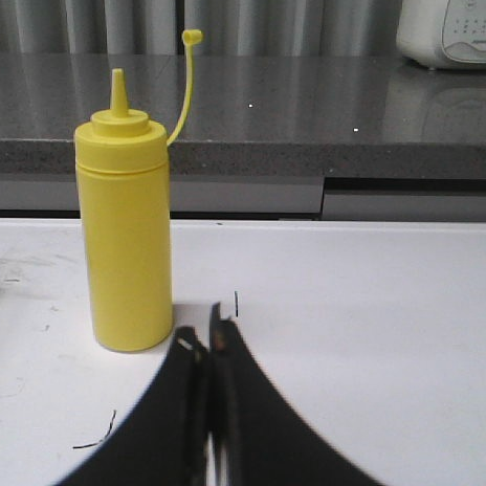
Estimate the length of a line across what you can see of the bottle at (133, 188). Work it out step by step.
True size ≈ 6.2 cm
Edges: (76, 183), (169, 192)
Size in the image = √((169 - 76)² + (192 - 183)²) = 93 px
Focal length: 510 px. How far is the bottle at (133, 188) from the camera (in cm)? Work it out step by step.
Distance = focal length · true size / size in the image = 510 · 6.2 / 93 = 34.0 cm
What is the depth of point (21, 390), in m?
0.356
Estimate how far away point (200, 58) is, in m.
1.108
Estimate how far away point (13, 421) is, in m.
0.331
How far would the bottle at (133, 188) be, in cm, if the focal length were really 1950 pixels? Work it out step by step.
Distance = focal length · true size / size in the image = 1950 · 6.2 / 93 = 130.0 cm
